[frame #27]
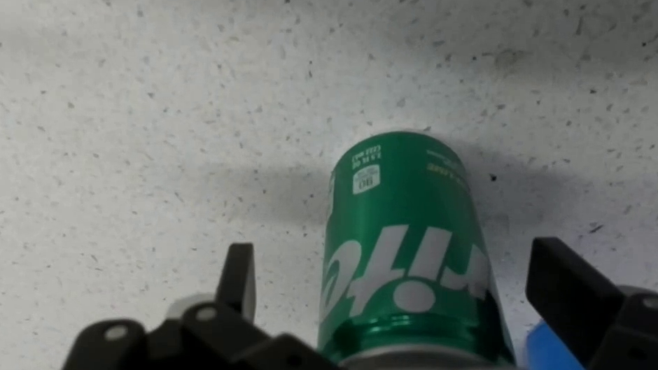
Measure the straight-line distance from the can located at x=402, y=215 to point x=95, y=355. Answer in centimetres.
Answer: It comes to 10.1 cm.
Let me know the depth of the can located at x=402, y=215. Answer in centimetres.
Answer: That's 16.6 cm.
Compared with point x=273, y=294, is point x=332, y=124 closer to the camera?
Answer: yep
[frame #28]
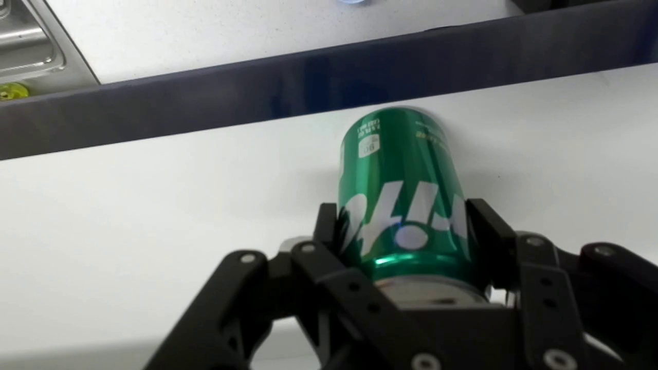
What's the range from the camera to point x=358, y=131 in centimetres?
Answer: 18.0 cm.
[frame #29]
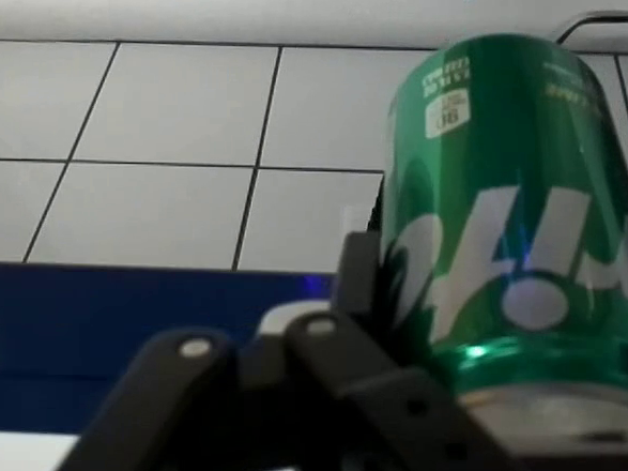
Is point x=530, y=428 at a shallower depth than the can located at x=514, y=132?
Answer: yep
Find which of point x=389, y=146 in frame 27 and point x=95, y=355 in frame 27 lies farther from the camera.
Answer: That would be point x=389, y=146 in frame 27.
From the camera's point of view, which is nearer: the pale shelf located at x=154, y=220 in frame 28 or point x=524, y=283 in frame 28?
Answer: Point x=524, y=283 in frame 28, it seems.
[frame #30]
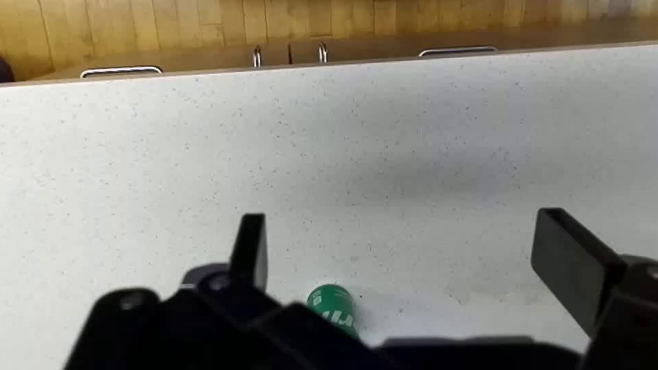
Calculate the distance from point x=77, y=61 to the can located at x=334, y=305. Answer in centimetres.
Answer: roughly 108.5 cm
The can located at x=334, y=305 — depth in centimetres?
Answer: 58.5 cm, roughly.
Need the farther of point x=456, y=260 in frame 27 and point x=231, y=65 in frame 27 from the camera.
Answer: It's point x=231, y=65 in frame 27.
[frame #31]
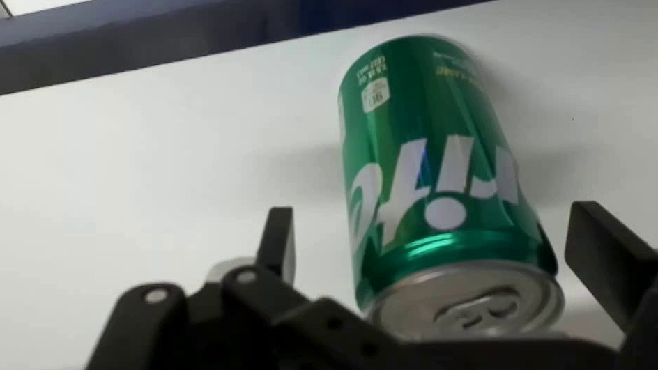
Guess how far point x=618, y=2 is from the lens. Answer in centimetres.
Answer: It's roughly 18.9 cm from the lens.
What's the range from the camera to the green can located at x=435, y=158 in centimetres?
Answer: Looks like 15.2 cm.
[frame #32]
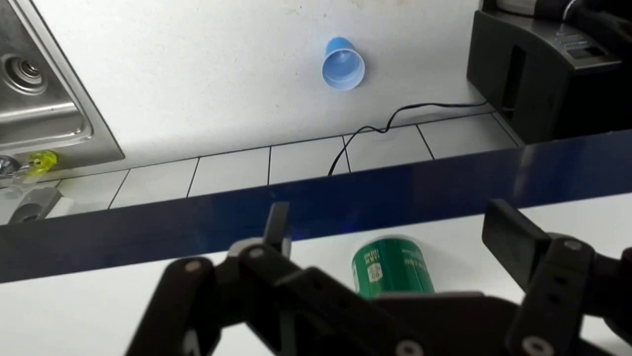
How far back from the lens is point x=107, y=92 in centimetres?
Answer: 87.5 cm.
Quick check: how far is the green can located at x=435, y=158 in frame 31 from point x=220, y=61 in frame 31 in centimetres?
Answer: Around 9.5 cm, point to point.
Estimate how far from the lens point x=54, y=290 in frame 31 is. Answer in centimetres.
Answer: 30.2 cm from the camera.
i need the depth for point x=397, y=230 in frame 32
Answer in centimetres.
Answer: Close to 28.4 cm.
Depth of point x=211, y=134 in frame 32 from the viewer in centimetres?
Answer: Its depth is about 96.0 cm.
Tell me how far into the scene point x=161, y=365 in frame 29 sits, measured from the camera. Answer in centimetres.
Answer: Around 11.6 cm.
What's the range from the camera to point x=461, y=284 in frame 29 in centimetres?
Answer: It's about 13.1 cm away.
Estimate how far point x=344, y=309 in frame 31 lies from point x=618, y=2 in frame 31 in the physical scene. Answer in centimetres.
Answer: approx 16.7 cm
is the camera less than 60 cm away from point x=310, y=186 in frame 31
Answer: yep
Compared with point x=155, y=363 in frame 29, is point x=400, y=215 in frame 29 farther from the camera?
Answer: yep
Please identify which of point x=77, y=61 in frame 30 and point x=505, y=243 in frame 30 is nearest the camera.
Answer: Closer: point x=505, y=243 in frame 30
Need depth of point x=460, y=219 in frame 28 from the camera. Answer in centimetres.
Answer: Roughly 13.7 cm.
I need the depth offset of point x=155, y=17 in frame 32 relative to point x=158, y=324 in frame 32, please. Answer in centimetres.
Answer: 68.3 cm.
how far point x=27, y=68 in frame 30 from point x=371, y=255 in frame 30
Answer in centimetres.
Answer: Estimated: 116.7 cm.
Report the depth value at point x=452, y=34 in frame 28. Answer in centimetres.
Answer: 23.5 cm from the camera.
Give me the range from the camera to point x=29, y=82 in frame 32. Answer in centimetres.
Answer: Point x=29, y=82 in frame 32 sits about 89.6 cm away.
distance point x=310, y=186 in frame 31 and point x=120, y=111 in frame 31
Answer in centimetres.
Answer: Straight line: 8.8 cm.
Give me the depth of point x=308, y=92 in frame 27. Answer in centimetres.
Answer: The depth is 19.3 cm.
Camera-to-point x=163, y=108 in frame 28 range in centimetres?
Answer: About 22.3 cm.
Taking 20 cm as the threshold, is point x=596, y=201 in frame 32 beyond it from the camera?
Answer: yep
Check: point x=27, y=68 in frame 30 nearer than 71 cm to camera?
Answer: nope
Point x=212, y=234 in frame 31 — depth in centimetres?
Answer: Its depth is about 26.4 cm.
